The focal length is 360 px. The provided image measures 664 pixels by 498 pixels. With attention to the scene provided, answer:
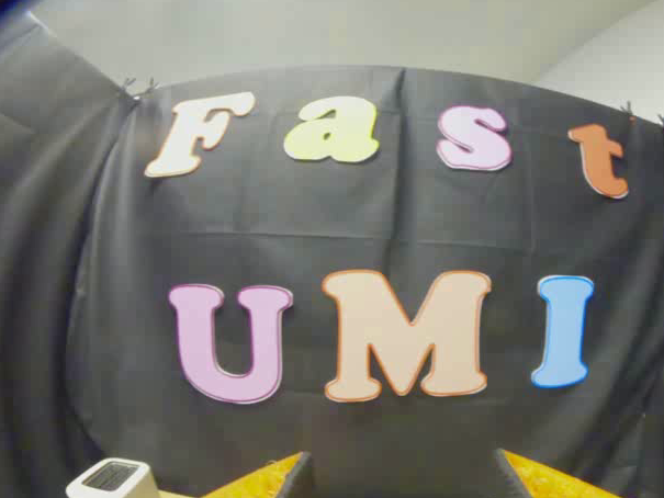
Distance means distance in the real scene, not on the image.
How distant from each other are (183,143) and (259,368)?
711 millimetres

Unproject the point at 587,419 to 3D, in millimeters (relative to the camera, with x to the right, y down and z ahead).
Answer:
(620, 464, 620)

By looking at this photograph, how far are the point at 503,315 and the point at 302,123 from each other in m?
0.72

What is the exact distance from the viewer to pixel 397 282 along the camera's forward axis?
2.427ft

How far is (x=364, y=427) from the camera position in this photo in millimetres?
668

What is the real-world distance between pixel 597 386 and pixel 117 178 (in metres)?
1.44

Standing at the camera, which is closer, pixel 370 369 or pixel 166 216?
pixel 370 369

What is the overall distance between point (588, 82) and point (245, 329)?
5.798 feet

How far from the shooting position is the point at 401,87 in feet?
2.90

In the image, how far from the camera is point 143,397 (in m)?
0.74

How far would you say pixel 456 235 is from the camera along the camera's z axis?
0.76 metres

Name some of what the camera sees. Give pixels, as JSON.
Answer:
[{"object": "black draped cloth wall", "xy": [27, 344]}]

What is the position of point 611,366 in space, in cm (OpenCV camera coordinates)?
(68.6, 31.0, 64.3)

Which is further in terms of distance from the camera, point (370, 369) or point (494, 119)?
point (494, 119)

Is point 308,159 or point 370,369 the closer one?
point 370,369

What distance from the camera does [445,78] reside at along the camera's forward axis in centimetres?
88.3

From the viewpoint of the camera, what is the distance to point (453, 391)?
66.8cm

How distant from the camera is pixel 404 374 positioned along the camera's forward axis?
0.68m
